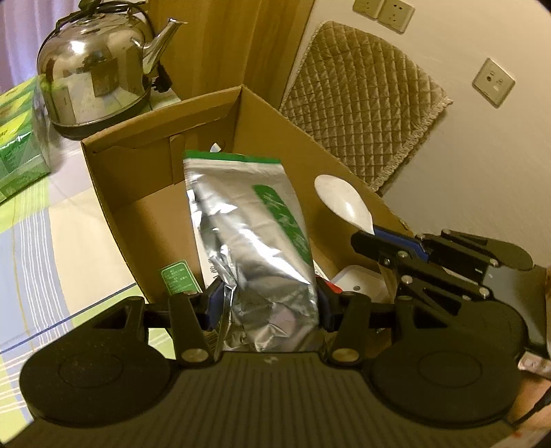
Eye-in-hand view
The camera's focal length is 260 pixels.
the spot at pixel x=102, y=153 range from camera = 22.5 cm
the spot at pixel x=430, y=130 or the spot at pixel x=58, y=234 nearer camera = the spot at pixel x=58, y=234
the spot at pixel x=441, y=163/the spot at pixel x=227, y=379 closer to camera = the spot at pixel x=227, y=379
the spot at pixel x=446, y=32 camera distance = 36.7 cm
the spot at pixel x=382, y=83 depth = 52.6 cm
